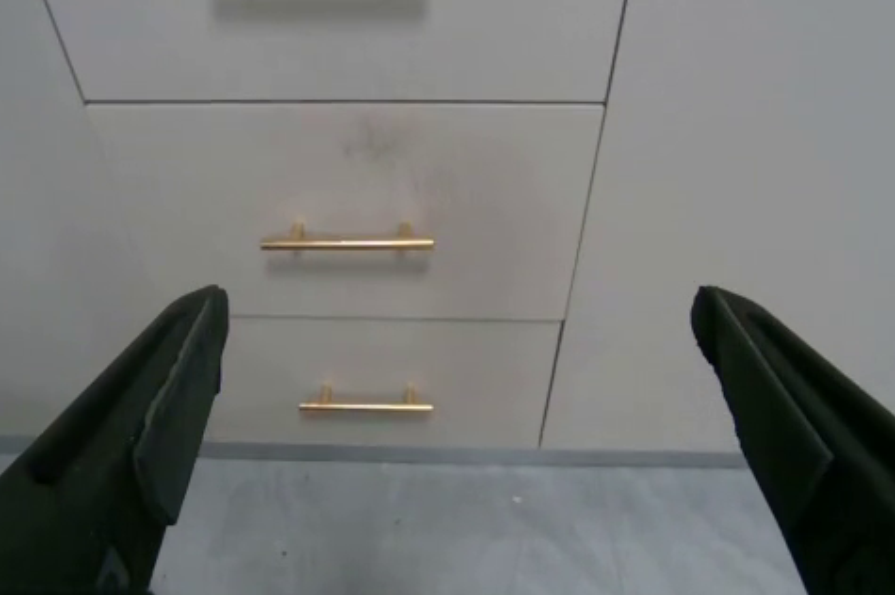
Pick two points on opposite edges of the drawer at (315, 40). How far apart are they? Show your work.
Physical size ≈ 40.6 cm
Opposite edges: (63, 40), (615, 40)
Apparent size = 615 - 63 = 552 px
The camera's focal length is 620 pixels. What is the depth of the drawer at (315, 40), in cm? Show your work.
Distance from the camera = focal length · physical size / apparent size = 620 · 40.6 / 552 = 45.6 cm
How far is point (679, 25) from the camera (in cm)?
43.5
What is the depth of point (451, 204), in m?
0.546
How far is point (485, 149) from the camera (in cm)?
50.7
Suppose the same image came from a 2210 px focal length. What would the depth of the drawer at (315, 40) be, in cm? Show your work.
Distance from the camera = focal length · physical size / apparent size = 2210 · 40.6 / 552 = 162.5 cm
